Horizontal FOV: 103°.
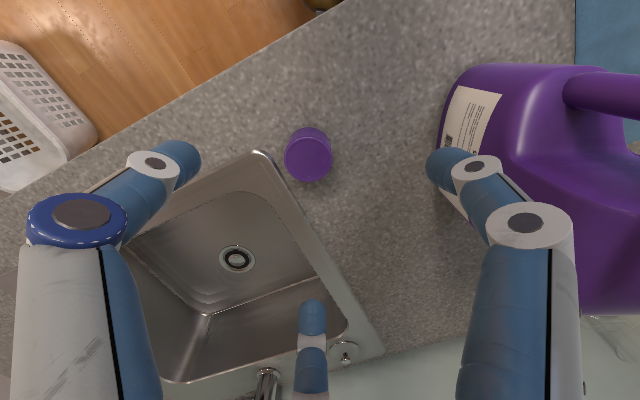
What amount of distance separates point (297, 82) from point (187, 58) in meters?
1.045

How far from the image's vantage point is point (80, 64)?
1.075 metres

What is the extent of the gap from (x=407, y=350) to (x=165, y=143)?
2.022 feet

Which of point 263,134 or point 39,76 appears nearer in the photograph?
point 263,134

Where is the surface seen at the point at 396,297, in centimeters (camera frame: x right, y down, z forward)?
(14.0, 17.8, 46.8)

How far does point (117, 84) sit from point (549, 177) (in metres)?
1.481

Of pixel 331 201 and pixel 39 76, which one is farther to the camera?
pixel 39 76

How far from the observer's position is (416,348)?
1.794 feet

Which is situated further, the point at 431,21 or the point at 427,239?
the point at 427,239

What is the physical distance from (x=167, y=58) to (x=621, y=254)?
137.4 centimetres

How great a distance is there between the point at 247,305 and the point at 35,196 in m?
0.499

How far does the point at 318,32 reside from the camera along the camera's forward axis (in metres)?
0.269

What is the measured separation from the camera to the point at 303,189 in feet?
1.175

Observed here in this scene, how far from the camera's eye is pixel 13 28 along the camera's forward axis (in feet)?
3.319

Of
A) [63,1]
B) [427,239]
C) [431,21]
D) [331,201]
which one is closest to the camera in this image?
[431,21]

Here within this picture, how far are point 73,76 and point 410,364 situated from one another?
1617mm

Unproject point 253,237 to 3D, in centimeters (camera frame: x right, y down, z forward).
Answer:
(-15.8, 8.9, 60.9)

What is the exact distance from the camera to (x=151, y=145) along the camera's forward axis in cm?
32.5

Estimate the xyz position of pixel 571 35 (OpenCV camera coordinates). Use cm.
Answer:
(26.8, -17.5, 27.3)

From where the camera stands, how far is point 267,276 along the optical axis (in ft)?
2.202

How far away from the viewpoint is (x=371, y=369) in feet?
1.818

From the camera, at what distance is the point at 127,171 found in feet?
0.269

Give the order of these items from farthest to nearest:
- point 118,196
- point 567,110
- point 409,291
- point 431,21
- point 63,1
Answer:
point 63,1
point 409,291
point 431,21
point 567,110
point 118,196
